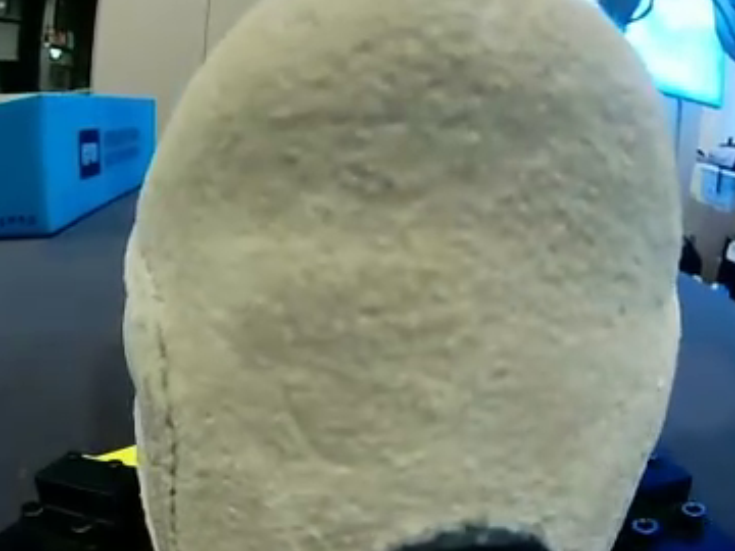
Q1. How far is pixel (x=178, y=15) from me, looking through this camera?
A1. 2018mm.

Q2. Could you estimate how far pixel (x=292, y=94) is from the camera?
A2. 46mm.

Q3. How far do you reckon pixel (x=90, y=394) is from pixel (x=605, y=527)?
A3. 180mm.

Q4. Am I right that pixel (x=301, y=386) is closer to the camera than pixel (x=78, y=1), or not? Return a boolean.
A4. True

